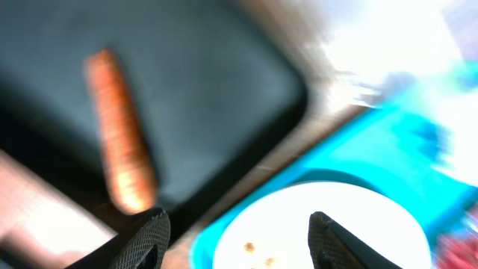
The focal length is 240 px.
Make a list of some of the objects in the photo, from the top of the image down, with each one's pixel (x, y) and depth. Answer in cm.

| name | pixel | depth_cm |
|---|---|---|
| black tray | [212, 94] | 19.2 |
| blue tray | [391, 150] | 20.2 |
| orange carrot | [131, 184] | 18.7 |
| white plate | [272, 232] | 22.2 |

